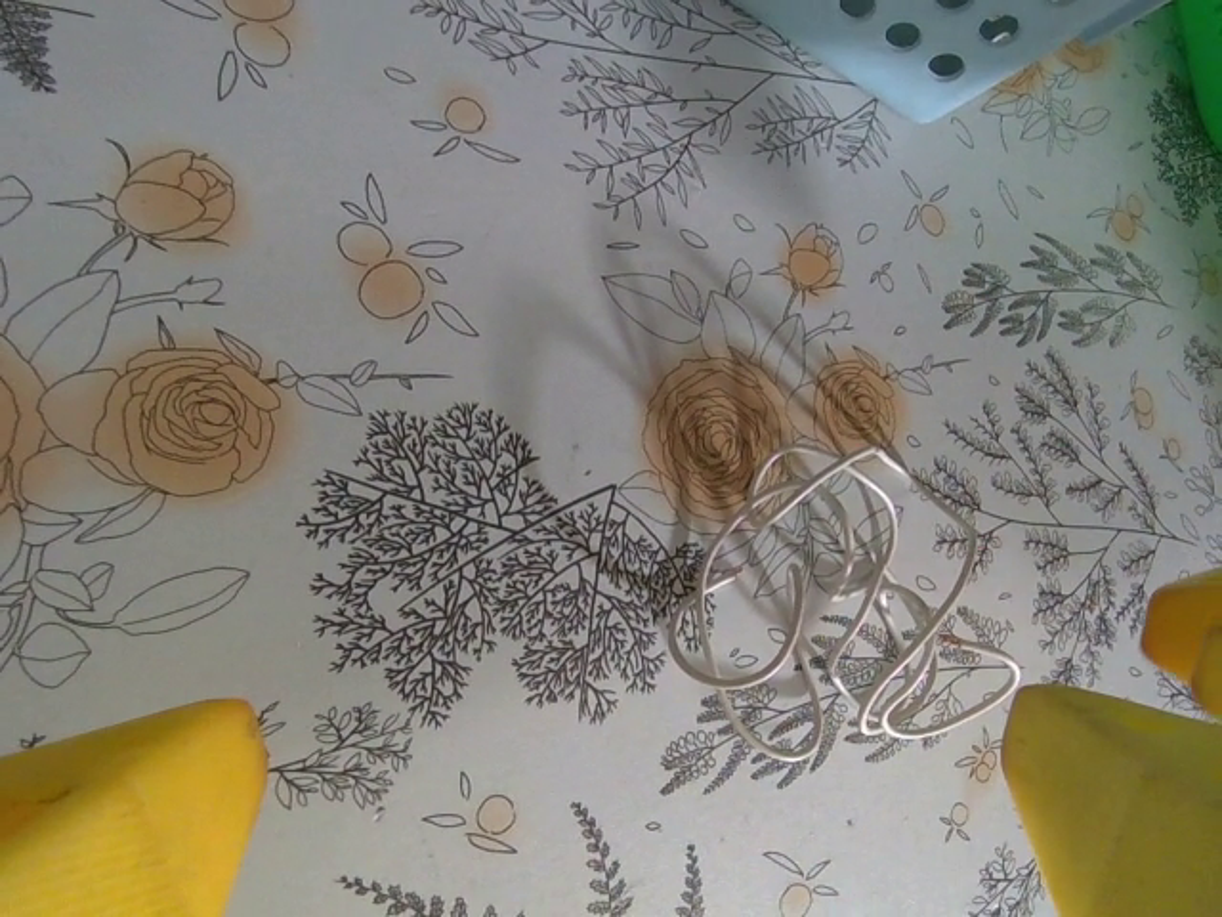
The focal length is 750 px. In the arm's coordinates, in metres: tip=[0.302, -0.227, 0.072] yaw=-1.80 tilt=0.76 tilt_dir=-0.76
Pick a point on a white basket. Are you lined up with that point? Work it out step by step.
White basket: pixel (927, 56)
Where the gripper would land, going straight down: (505, 687)
Error right in the picture: about 0.098 m
Error up in the picture: about 0.148 m
Picture right, in the arm's axes = (cos(yaw), sin(yaw)) = (cos(-1.80), sin(-1.80)) = (-0.227, -0.974)
Picture up, in the arm's axes = (-sin(yaw), cos(yaw)) = (0.974, -0.227)
Move = error right * picture right + error up * picture up = 0.098 * (-0.227, -0.974) + 0.148 * (0.974, -0.227) = (0.122, -0.129) m
Goal = tip + move = (0.302, -0.227) + (0.122, -0.129) = (0.424, -0.356) m
Length of the move = sqrt(0.122^2 + (-0.129)^2) = 0.178 m
Lined up (within 0.02 m)? 0.178 >= 0.02, so no
